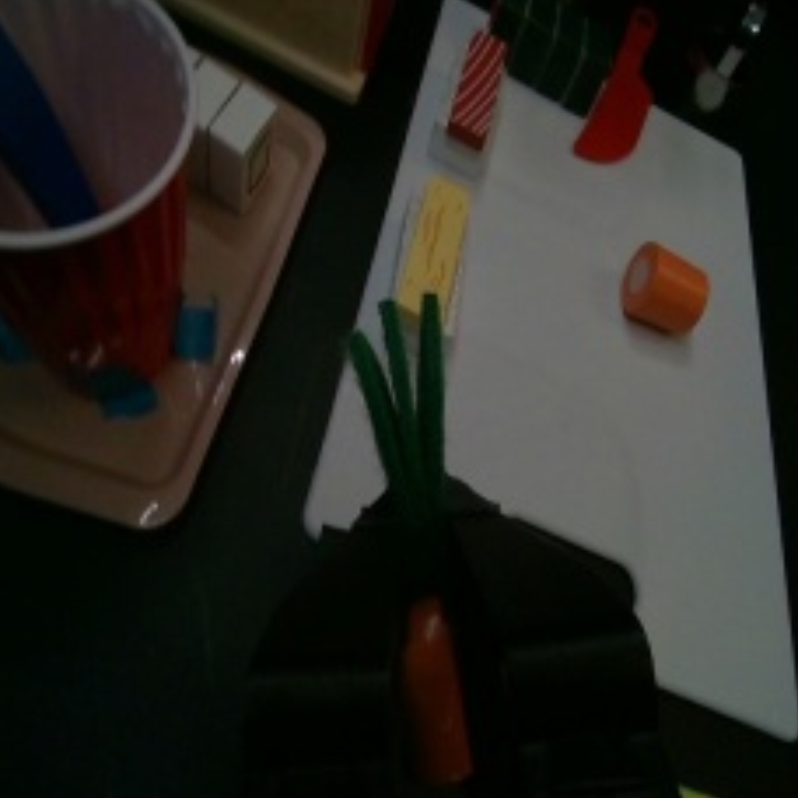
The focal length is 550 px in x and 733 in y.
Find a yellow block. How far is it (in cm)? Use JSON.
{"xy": [439, 243], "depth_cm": 28.7}
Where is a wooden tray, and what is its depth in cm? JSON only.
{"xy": [169, 435], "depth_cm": 25.3}
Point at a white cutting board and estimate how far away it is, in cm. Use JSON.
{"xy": [624, 453], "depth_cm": 31.5}
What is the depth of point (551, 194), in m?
0.369
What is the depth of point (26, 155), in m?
0.188
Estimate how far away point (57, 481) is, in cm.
23.1
